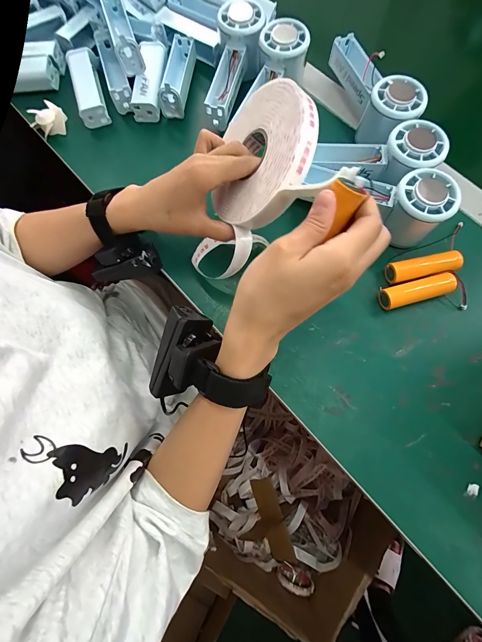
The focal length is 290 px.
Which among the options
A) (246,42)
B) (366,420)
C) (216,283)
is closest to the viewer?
(366,420)

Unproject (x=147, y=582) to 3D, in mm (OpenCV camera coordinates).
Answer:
(-66, 185, 208)

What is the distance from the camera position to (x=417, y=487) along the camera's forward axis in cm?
26.7

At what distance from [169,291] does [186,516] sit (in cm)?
39.6

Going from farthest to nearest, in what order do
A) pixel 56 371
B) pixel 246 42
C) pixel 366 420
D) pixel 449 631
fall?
pixel 449 631, pixel 246 42, pixel 366 420, pixel 56 371

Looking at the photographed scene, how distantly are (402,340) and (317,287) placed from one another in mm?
175

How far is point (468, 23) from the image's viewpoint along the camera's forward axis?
22.66 inches

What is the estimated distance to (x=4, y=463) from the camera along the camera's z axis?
0.162m

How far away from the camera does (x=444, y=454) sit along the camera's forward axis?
0.272m

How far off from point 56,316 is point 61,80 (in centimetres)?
38.1

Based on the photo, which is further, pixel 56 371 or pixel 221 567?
pixel 221 567

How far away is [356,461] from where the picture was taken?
27.2 cm

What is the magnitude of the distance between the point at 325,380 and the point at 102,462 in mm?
205

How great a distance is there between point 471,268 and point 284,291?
10.58 inches

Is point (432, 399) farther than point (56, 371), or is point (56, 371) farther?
point (432, 399)

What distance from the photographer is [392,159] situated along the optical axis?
11.76 inches

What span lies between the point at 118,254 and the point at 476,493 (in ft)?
1.310

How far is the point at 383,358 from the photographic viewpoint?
0.967ft

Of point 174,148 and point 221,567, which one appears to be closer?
point 174,148

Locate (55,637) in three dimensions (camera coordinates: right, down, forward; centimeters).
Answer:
(-8.5, 14.5, 13.5)

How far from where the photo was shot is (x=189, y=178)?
250mm

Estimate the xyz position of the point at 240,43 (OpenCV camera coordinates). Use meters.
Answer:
(-0.001, -0.334, 0.354)

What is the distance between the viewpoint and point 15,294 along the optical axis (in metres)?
0.224
